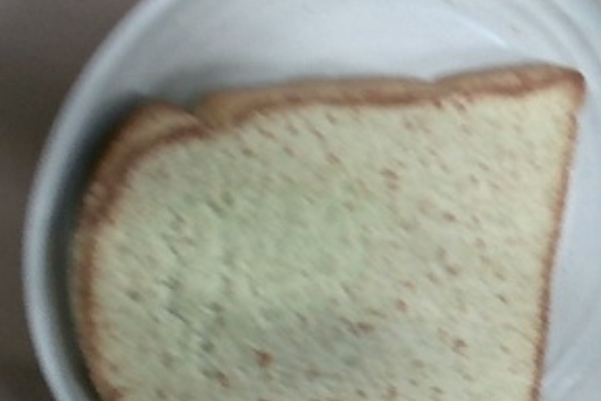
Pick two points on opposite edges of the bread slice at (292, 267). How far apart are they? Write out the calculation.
Actual span ≈ 14.2 cm
Edge pixels: (70, 284), (556, 248)
Span in the image = √((556 − 70)² + (284 − 248)²) = 487 px
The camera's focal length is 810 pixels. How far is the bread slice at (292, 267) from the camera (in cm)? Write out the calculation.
Depth = focal length × actual span ÷ span in the image = 810 × 14.2 ÷ 487 = 23.6 cm
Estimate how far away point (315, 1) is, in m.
0.21
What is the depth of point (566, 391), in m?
0.27
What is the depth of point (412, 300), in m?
0.24
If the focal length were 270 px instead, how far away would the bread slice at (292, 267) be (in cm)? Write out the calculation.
Depth = focal length × actual span ÷ span in the image = 270 × 14.2 ÷ 487 = 7.9 cm
